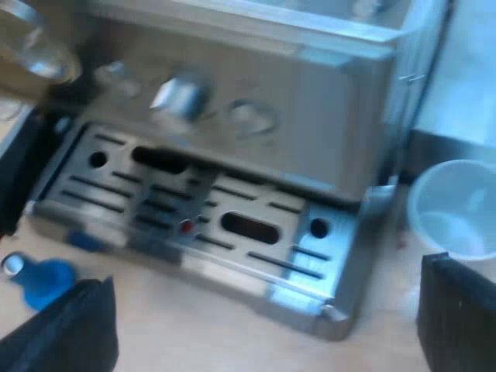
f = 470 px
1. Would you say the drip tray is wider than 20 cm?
No.
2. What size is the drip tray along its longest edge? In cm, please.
~31.6 cm.
